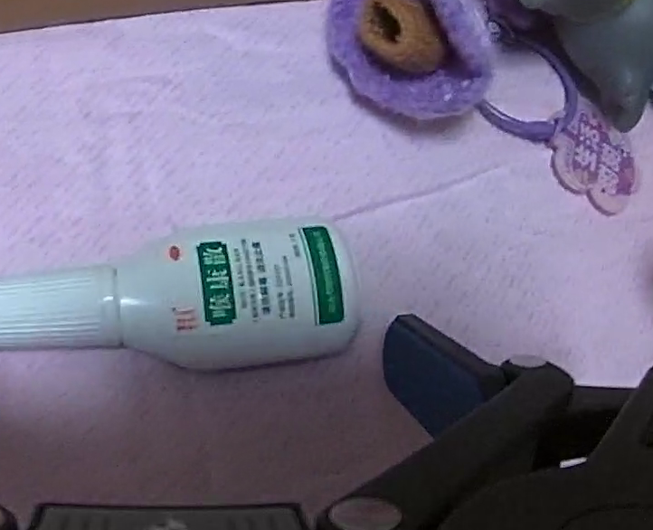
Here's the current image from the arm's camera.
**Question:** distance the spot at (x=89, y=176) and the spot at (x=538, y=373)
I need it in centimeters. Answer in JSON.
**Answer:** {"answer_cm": 11.5}

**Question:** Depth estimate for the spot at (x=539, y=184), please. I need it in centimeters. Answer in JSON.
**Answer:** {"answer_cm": 19.6}

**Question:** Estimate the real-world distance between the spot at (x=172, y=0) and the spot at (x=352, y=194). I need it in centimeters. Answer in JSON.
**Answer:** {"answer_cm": 7.4}

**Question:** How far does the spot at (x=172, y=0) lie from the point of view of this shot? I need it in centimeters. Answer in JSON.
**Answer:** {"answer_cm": 17.5}

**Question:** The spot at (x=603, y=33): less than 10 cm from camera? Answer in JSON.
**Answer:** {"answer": false}

